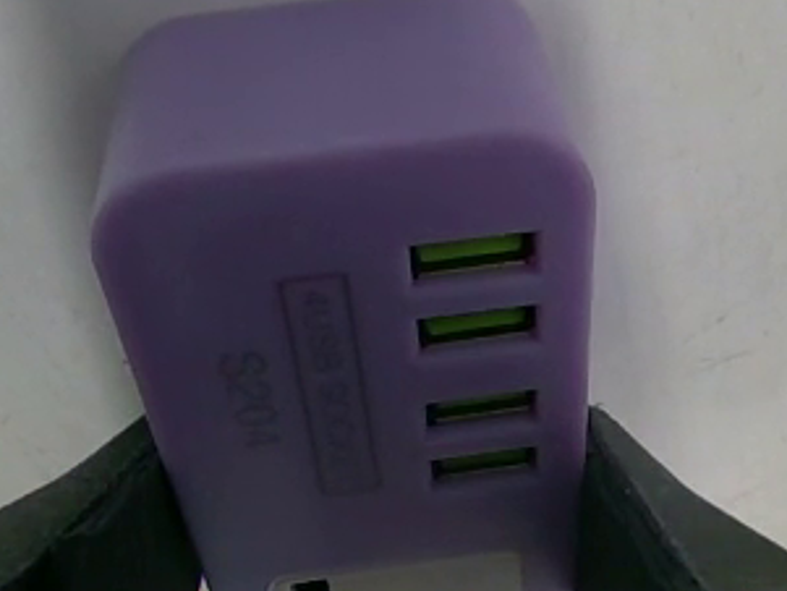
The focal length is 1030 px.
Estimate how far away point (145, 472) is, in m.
0.11
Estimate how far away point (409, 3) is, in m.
0.11
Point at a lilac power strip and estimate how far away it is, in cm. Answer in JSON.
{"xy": [346, 215], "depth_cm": 9.2}
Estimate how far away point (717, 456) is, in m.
0.17
